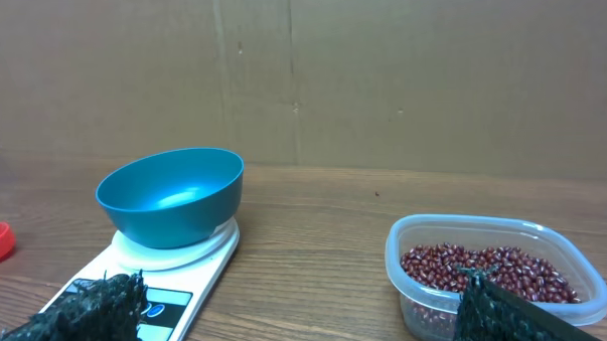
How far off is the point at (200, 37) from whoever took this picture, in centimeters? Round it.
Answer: 60 cm
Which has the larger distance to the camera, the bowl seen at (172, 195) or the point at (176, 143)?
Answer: The point at (176, 143)
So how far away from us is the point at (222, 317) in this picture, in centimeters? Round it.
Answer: 32 cm
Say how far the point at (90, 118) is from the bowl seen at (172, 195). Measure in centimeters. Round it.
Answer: 44 cm
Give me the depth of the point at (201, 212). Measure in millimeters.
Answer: 339 mm
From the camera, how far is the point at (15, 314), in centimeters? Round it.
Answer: 34 cm
